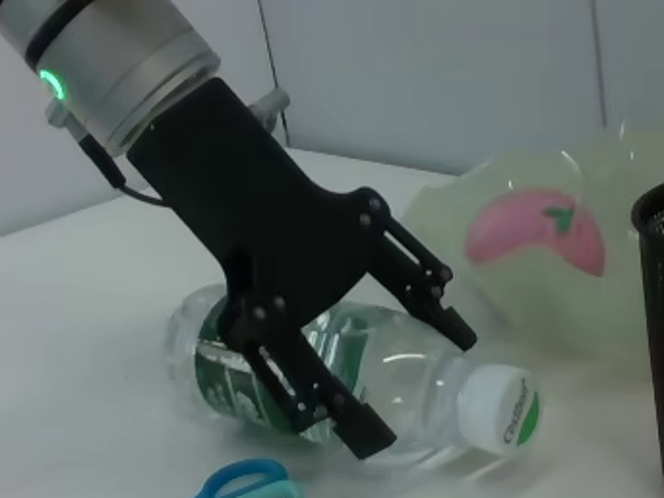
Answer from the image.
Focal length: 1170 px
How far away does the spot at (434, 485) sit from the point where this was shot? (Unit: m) 0.45 m
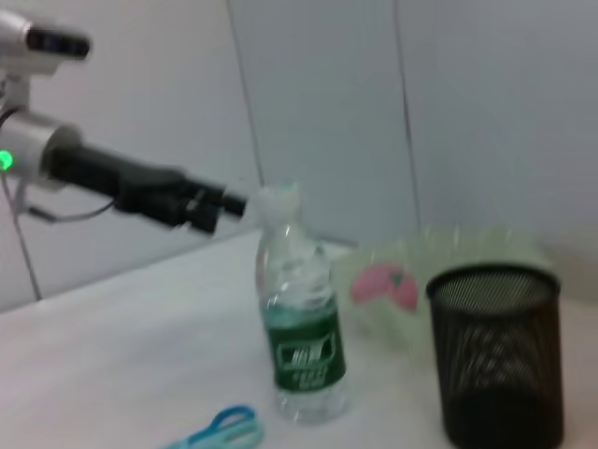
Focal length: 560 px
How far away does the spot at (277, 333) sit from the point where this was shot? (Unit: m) 0.42 m
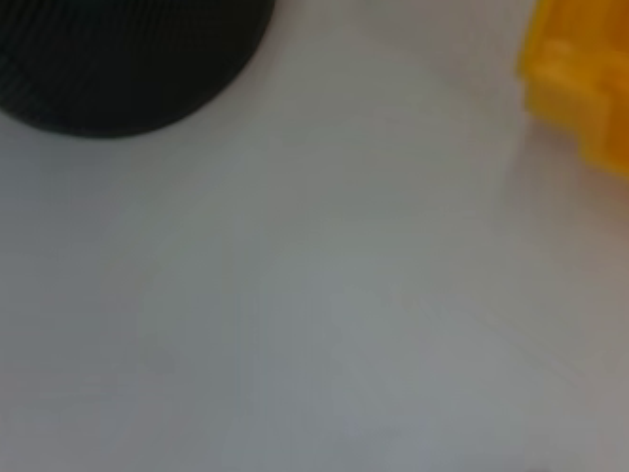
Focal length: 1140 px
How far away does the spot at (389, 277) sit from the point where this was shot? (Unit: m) 0.25 m
